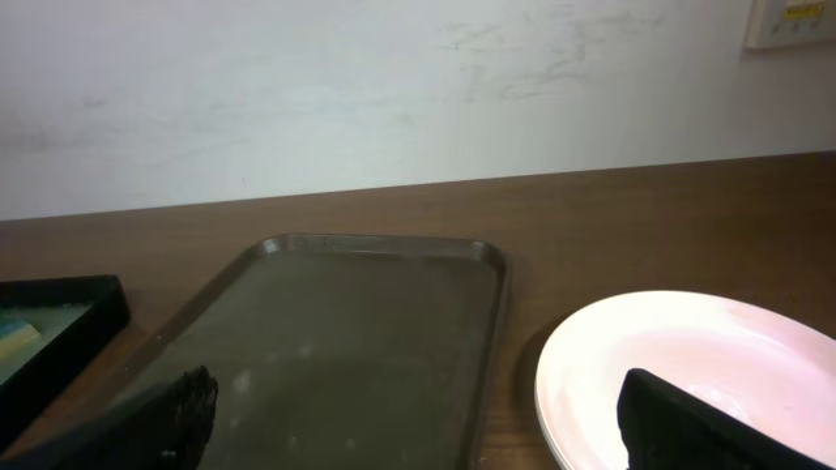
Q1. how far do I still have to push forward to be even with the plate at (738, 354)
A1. 159 mm

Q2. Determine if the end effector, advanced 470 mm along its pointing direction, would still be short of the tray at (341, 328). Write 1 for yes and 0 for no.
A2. 0

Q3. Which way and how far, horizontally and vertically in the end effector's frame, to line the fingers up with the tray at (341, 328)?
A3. left: 66 mm, down: 160 mm

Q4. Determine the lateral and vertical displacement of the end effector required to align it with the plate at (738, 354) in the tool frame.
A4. right: 223 mm, down: 125 mm

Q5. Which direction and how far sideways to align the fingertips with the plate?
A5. right: 223 mm

